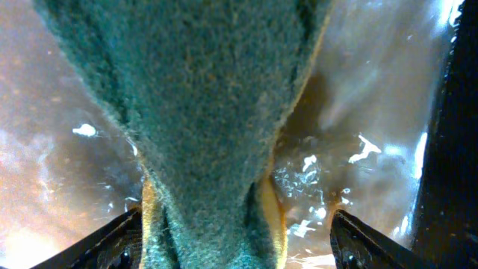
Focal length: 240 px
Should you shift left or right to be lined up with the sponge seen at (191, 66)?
left
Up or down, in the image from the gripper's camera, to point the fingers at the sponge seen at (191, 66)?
up
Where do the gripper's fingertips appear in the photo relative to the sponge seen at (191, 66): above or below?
below
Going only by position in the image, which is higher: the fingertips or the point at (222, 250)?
the fingertips
